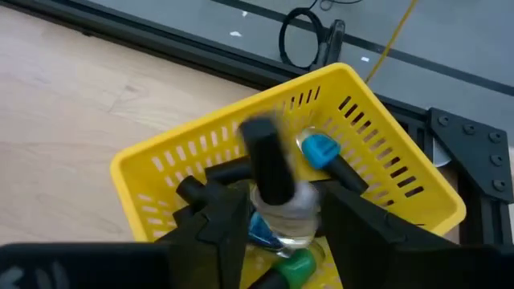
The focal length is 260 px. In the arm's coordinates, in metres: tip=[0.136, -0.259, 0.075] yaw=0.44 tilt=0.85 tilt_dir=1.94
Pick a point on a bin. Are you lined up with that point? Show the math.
Bin: pixel (385, 181)
Where the gripper would land, going straight down: (265, 225)
Error right in the picture ≈ 0.076 m
Error up in the picture ≈ 0.024 m
Picture right, in the arm's axes = (cos(yaw), sin(yaw)) = (cos(0.44), sin(0.44)) = (0.905, 0.426)
Picture up, in the arm's axes = (-sin(yaw), cos(yaw)) = (-0.426, 0.905)
Move = error right × picture right + error up × picture up = 0.076 × (0.905, 0.426) + 0.024 × (-0.426, 0.905) = (0.059, 0.054) m
Target = tip + move = (0.136, -0.259) + (0.059, 0.054) = (0.195, -0.205) m
Distance to move = √(0.059² + 0.054²) = 0.080 m
Lined up (within 0.02 m)? 0.080 ≥ 0.02, so no
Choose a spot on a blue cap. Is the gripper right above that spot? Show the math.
Blue cap: pixel (320, 150)
Where the gripper would land, going straight down: (265, 225)
Error right in the picture ≈ 0.038 m
Error up in the picture ≈ 0.051 m
Picture right, in the arm's axes = (cos(yaw), sin(yaw)) = (cos(0.44), sin(0.44)) = (0.905, 0.426)
Picture up, in the arm's axes = (-sin(yaw), cos(yaw)) = (-0.426, 0.905)
Move = error right × picture right + error up × picture up = 0.038 × (0.905, 0.426) + 0.051 × (-0.426, 0.905) = (0.013, 0.062) m
Target = tip + move = (0.136, -0.259) + (0.013, 0.062) = (0.149, -0.197) m
Distance to move = √(0.013² + 0.062²) = 0.063 m
Lined up (within 0.02 m)? 0.063 ≥ 0.02, so no
